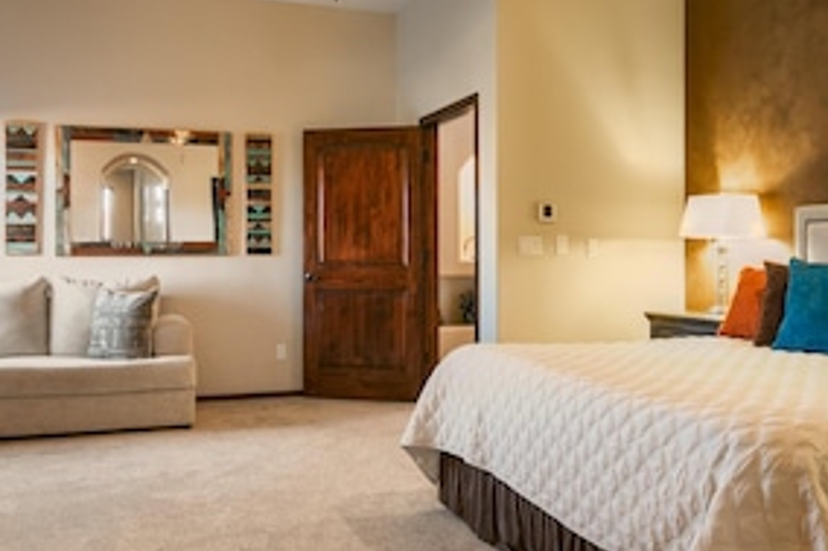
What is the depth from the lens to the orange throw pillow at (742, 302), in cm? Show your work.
Opposite edges: (748, 265), (737, 339)
Actual size across the line of sight ~ 35.9 cm
Size in pixels = sqrt((748 - 737)**2 + (339 - 265)**2) = 75 px
Focal length ~ 800 px
Distance = focal length * actual size / size in pixels = 800 * 35.9 / 75 = 382.9 cm
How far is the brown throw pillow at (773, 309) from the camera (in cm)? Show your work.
Opposite edges: (777, 262), (767, 347)
Actual size across the line of sight ~ 38.9 cm
Size in pixels = sqrt((777 - 767)**2 + (347 - 262)**2) = 86 px
Distance = focal length * actual size / size in pixels = 800 * 38.9 / 86 = 361.9 cm
